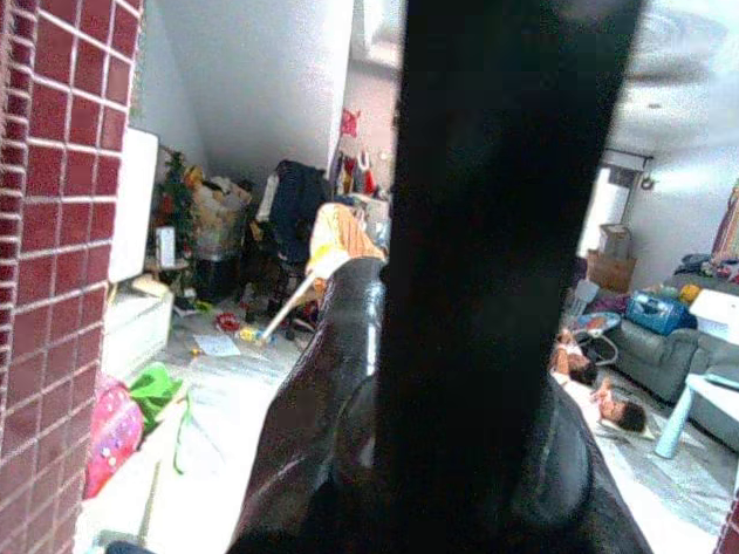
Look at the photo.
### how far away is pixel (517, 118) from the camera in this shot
Around 4.8 cm.

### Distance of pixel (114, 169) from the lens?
Depth: 54.2 cm.

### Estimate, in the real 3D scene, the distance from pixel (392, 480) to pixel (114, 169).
Roughly 58.4 cm in a straight line.

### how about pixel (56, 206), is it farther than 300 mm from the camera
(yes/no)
Yes

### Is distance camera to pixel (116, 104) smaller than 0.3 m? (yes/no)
No

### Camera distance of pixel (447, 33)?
4.7 cm.

